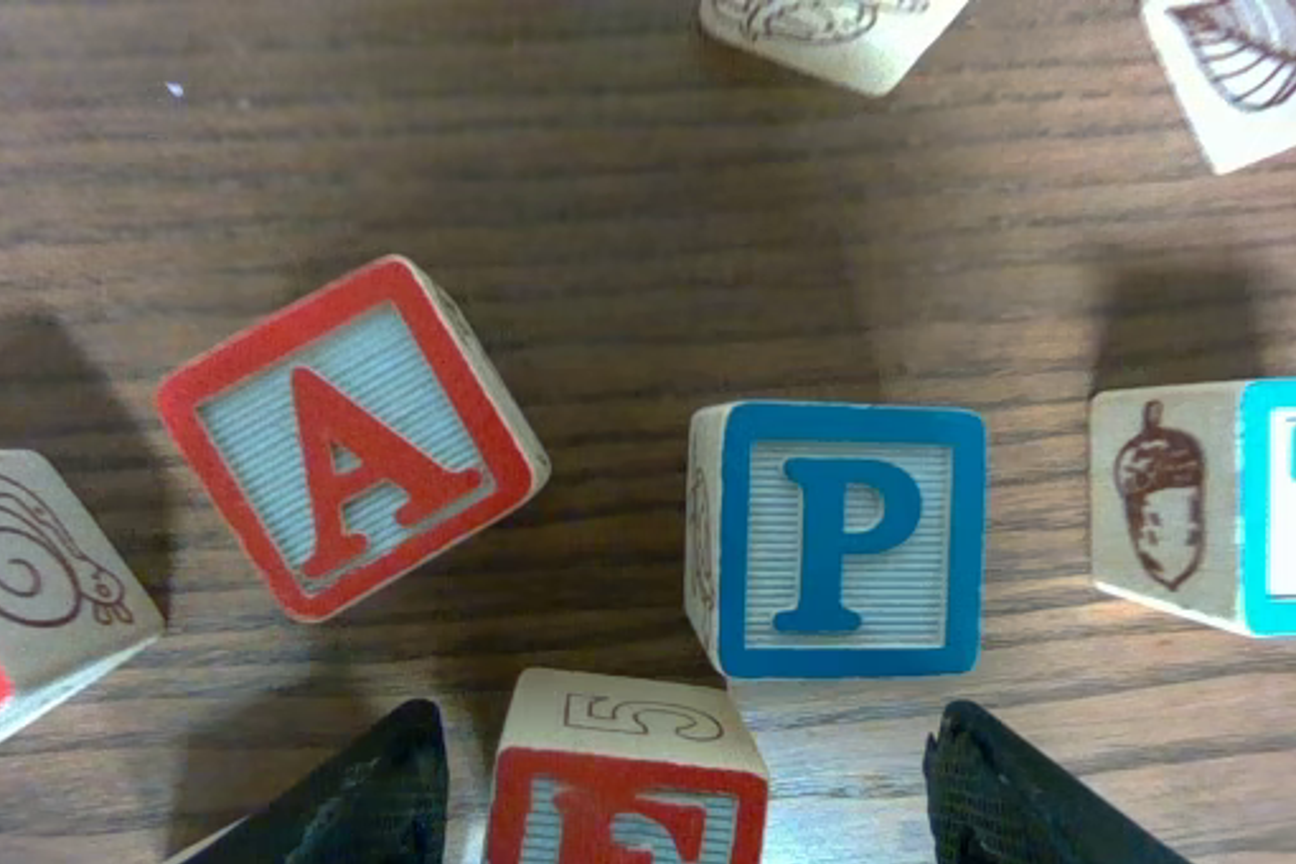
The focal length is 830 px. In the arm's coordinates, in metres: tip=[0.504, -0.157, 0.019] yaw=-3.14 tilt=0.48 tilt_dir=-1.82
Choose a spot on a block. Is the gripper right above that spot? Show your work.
Block: at (357, 440)
Going straight down, the gripper lands at: (674, 750)
Error right in the picture ≈ -0.034 m
Error up in the picture ≈ 0.035 m
Picture right, in the arm's axes = (cos(yaw), sin(yaw)) = (cos(-3.14), sin(-3.14)) = (-1.000, -0.002)
Picture up, in the arm's axes = (-sin(yaw), cos(yaw)) = (0.002, -1.000)
Move = error right × picture right + error up × picture up = -0.034 × (-1.000, -0.002) + 0.035 × (0.002, -1.000) = (0.034, -0.035) m
Goal = tip + move = (0.504, -0.157) + (0.034, -0.035) = (0.538, -0.192) m
Length of the move = √(0.034² + (-0.035)²) = 0.049 m
Lined up (within 0.02 m)? 0.049 ≥ 0.02, so no
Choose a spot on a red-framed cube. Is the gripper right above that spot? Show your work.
Red-framed cube: at (628, 814)
Going straight down, the gripper lands at: (674, 750)
Error right in the picture ≈ -0.006 m
Error up in the picture ≈ -0.004 m
Picture right, in the arm's axes = (cos(yaw), sin(yaw)) = (cos(-3.14), sin(-3.14)) = (-1.000, -0.002)
Picture up, in the arm's axes = (-sin(yaw), cos(yaw)) = (0.002, -1.000)
Move = error right × picture right + error up × picture up = -0.006 × (-1.000, -0.002) + (-0.004) × (0.002, -1.000) = (0.006, 0.004) m
Goal = tip + move = (0.504, -0.157) + (0.006, 0.004) = (0.510, -0.153) m
Length of the move = √(0.006² + 0.004²) = 0.007 m
Lined up (within 0.02 m)? 0.007 < 0.02, so yes
